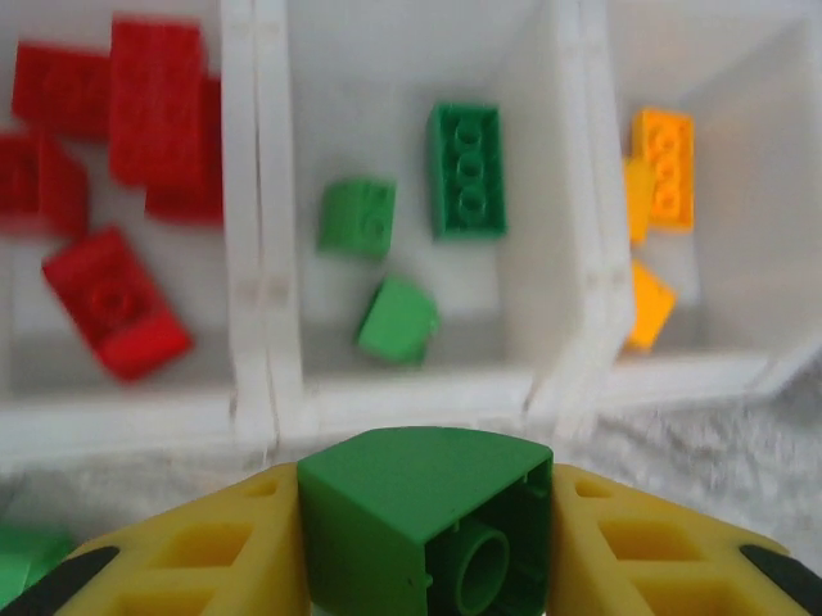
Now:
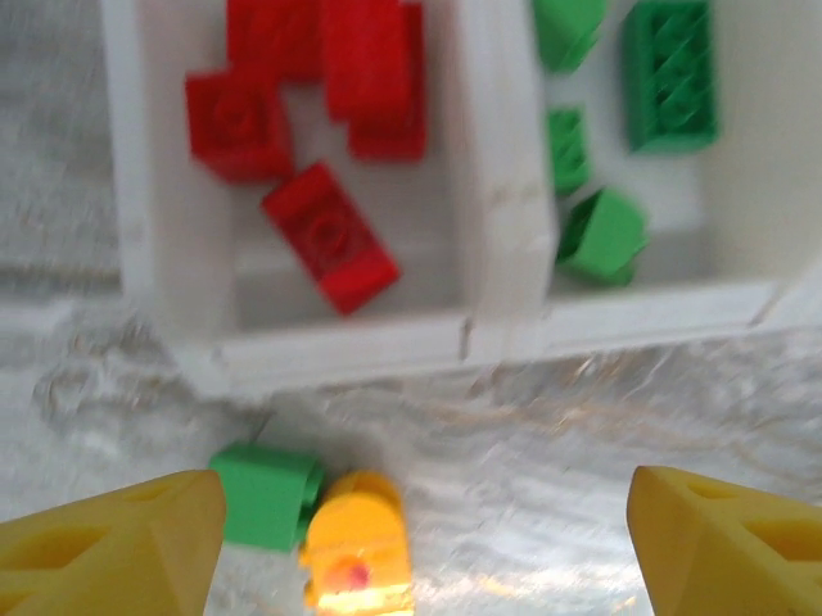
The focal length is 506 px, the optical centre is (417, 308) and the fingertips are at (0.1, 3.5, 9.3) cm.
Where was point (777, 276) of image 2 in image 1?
[535, 365]
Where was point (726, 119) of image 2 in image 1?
[511, 219]
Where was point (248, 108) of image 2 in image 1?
[16, 171]
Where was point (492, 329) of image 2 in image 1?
[259, 407]
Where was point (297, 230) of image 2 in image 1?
[76, 297]
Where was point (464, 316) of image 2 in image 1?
[230, 394]
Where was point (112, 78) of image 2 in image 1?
out of view
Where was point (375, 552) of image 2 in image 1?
out of view
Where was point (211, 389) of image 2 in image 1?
out of view
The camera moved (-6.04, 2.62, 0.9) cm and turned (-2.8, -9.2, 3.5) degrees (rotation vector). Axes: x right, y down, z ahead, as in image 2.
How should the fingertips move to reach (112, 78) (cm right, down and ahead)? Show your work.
Same point in image 1: out of view, so can't triangulate
Depth by eye ≈ 15.2 cm
Right of the camera ≈ -9.3 cm
Down from the camera ≈ -7.0 cm
Offset = (right, down, depth) - fingertips = (-9.3, -7.0, 15.2) - (0.1, 3.5, 9.3) = (-9.4, -10.5, 5.9) cm
If I closed now, would that point be between the fingertips? no
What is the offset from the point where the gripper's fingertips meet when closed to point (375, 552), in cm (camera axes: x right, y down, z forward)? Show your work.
Same point in image 1: out of view, so can't triangulate
Depth by eye ≈ 19.5 cm
Right of the camera = (x - centre x) × depth / focal length = (375 - 417) × 19.5 / 506 = -1.6 cm
Down from the camera = (y - centre y) × depth / focal length = (552 - 308) × 19.5 / 506 = 9.4 cm
Offset = (right, down, depth) - fingertips = (-1.6, 9.4, 19.5) - (0.1, 3.5, 9.3) = (-1.7, 5.9, 10.2) cm
If I closed now, would that point be between the fingertips? no
